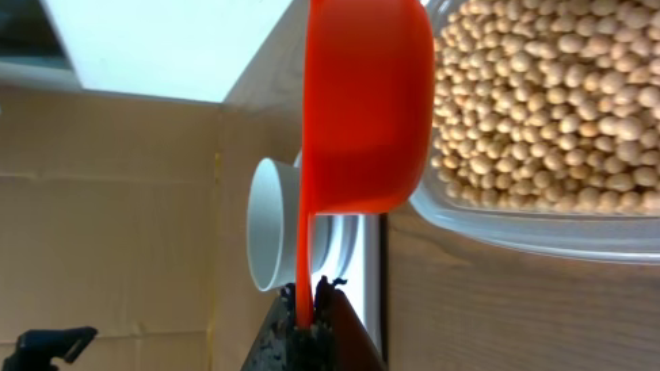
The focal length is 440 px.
In the depth comparison of the point at <587, 108> and the point at <79, 60>, the closer one is the point at <587, 108>.
Looking through the camera, the point at <518, 169> is about 7.1 in away.
Between the point at <159, 4> and the point at <41, 67>, the one lying at greater depth is the point at <41, 67>.
From the point at <377, 175> to the point at <159, 4> it is 26.4 in.
